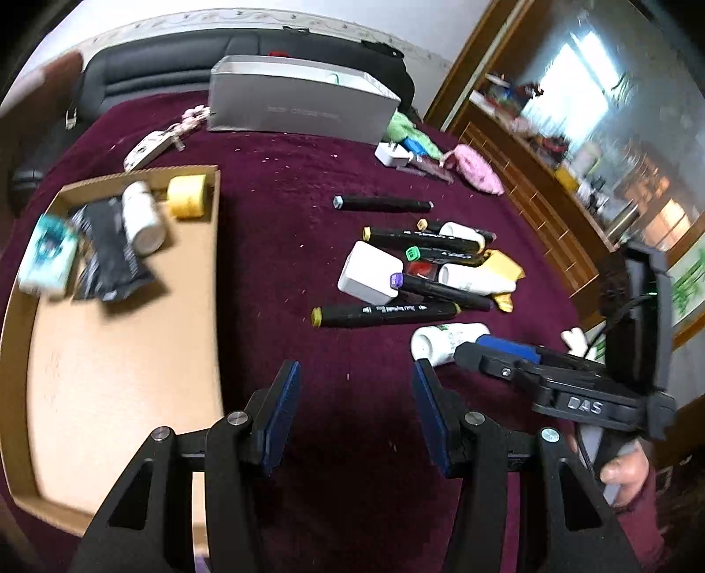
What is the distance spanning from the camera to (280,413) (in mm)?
82

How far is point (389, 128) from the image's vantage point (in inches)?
17.89

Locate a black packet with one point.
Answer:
[117, 251]

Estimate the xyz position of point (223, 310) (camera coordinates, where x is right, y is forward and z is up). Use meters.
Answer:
(-0.101, 0.191, -0.010)

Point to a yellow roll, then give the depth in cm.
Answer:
[187,196], 19.2 cm

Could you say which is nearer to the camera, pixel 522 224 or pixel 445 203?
pixel 445 203

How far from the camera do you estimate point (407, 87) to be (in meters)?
1.159

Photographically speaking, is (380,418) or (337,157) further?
(337,157)

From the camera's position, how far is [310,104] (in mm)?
313

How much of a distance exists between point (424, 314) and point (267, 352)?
0.143 meters

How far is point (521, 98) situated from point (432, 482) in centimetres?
144.3

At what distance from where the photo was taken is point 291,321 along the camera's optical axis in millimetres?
207

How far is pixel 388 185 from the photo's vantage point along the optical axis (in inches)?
14.12

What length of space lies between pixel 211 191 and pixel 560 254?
1.082 metres

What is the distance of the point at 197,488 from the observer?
0.384ft

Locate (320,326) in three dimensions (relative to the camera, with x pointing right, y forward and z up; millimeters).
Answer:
(-27, 212, -23)

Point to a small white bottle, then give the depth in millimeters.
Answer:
[143, 221], 162 millimeters

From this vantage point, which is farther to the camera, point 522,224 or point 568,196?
point 568,196

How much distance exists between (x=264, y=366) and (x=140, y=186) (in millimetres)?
206

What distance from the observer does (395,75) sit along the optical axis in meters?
1.083
